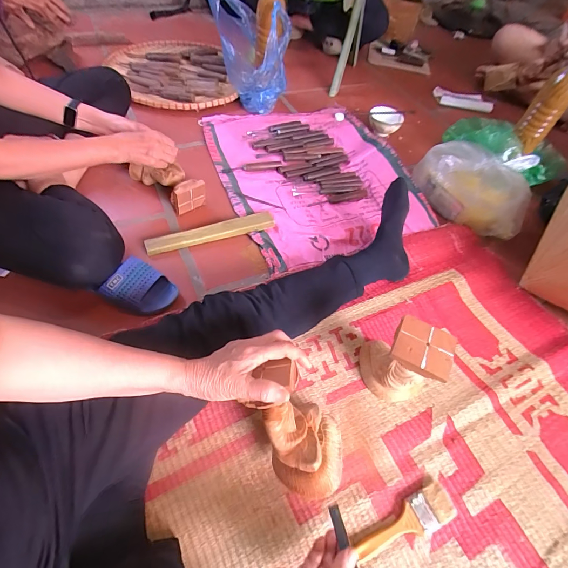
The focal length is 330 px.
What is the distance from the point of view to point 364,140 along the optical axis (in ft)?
3.19

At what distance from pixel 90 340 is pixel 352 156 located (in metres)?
0.83

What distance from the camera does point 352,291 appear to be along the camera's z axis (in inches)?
24.87

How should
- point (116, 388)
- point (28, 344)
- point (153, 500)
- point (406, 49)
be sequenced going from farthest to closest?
point (406, 49) → point (153, 500) → point (116, 388) → point (28, 344)

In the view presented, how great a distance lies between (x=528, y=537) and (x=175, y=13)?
1908mm

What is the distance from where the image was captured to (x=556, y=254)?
0.64m

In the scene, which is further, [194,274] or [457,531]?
[194,274]

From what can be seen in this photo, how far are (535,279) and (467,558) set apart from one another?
531 millimetres

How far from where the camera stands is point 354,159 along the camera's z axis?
0.93m

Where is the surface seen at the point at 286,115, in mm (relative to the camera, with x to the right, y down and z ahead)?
(8, -529, 1037)

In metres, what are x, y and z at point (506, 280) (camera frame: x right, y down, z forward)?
(0.503, -0.008, 0.745)

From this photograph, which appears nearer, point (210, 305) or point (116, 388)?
point (116, 388)

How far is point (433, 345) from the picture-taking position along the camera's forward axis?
44.5 centimetres

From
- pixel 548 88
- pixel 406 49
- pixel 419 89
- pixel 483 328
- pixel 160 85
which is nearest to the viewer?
pixel 483 328

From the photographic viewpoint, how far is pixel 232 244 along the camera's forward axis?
0.73 metres

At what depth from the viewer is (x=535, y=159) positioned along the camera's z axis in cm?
79.0

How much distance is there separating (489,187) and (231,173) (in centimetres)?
62.0

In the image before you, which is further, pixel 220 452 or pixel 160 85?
pixel 160 85

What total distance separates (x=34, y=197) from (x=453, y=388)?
2.581ft

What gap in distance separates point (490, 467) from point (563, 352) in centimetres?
29.5

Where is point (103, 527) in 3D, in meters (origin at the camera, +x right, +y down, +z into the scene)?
(-0.205, 0.277, 0.376)

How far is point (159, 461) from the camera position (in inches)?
18.86

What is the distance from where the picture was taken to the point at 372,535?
0.45 meters
